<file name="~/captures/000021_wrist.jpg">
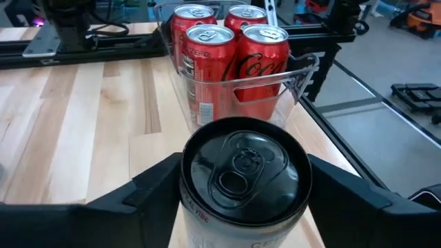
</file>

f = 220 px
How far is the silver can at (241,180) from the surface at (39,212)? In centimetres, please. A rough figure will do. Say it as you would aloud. Seven centimetres.
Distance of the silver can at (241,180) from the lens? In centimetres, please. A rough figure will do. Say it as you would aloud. Nine centimetres.
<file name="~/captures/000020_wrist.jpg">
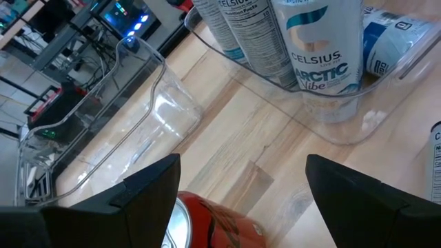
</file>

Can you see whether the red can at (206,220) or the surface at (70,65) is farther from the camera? The surface at (70,65).
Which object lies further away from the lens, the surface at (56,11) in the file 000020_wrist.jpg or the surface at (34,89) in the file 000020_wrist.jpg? The surface at (34,89) in the file 000020_wrist.jpg.
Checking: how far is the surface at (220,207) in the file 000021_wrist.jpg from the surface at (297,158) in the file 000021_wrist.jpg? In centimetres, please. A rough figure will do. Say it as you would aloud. Four centimetres.
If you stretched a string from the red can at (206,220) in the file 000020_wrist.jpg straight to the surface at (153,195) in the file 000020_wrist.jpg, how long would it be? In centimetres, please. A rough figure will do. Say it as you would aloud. Eight centimetres.
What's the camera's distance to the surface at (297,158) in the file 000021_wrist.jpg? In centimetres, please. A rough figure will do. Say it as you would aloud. Ten centimetres.
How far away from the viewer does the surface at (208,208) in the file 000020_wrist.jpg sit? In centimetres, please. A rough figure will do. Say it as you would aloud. Sixteen centimetres.
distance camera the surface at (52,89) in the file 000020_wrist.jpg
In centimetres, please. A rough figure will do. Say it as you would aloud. Two hundred thirty centimetres.
